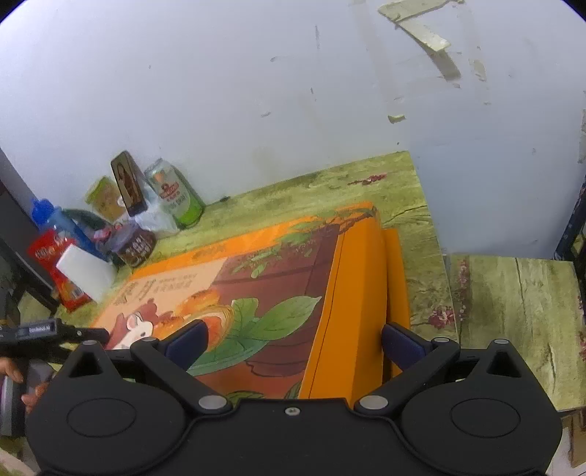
**Question:** Pick the nearer of the scuffed white wall seen at <255, 92> and the Tsingtao beer can seen at <179, 198>. Answer in a sentence.
**Answer:** In this photo, of the scuffed white wall seen at <255, 92> and the Tsingtao beer can seen at <179, 198>, the one closer to the camera is the scuffed white wall.

**Question:** Not the pixel distance, the real one: how far is the surface at <453, 168> from the surface at <473, 326>? Answer in a sentence.
**Answer:** Measured in 3D, the distance from the surface at <453, 168> to the surface at <473, 326> is 336 millimetres.

**Question:** What's the depth to the surface at <375, 52>? Answer in a sentence.
**Answer:** The surface at <375, 52> lies at roughly 330 millimetres from the camera.

